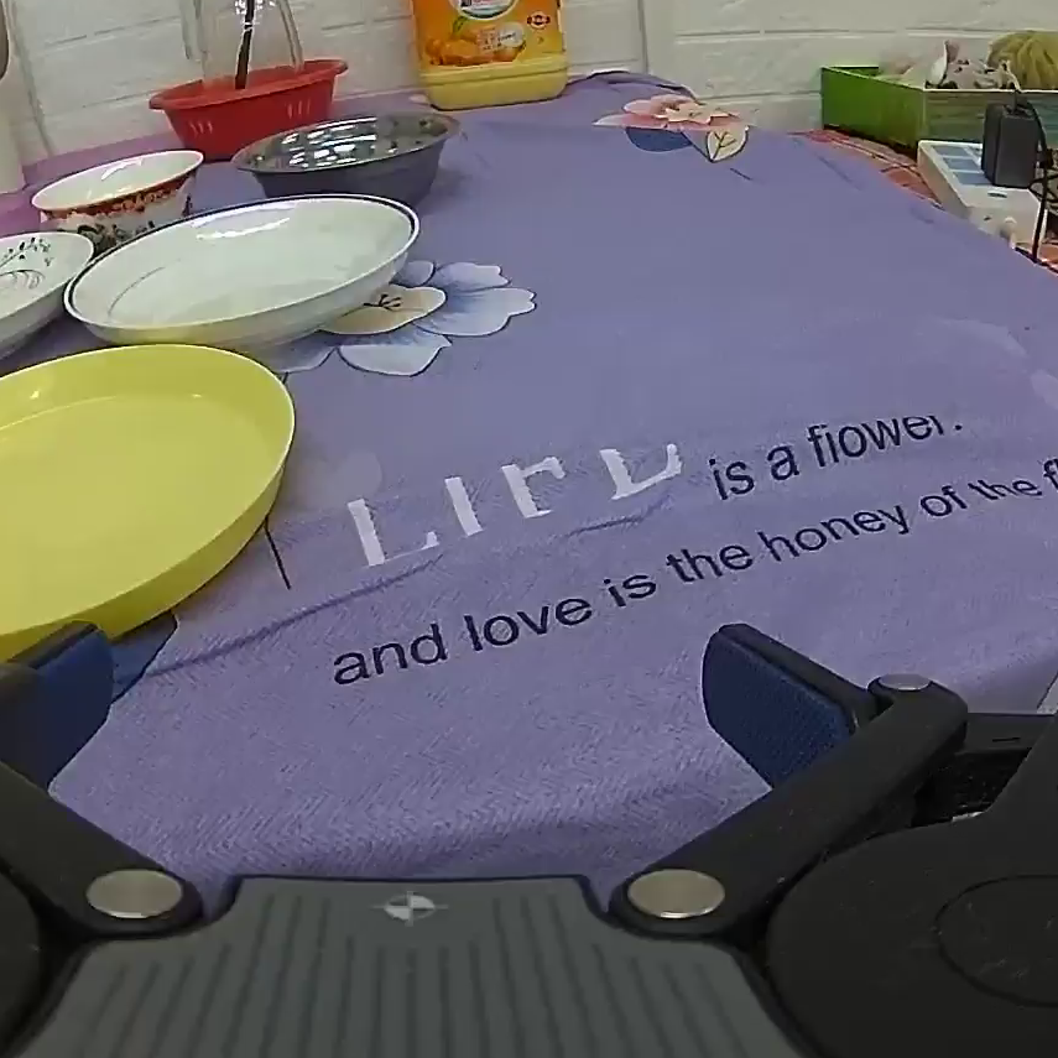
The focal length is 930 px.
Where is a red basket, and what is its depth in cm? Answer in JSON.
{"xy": [217, 121], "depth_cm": 75.9}
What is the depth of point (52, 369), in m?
0.372
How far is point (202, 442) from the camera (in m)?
0.329
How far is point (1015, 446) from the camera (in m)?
0.253
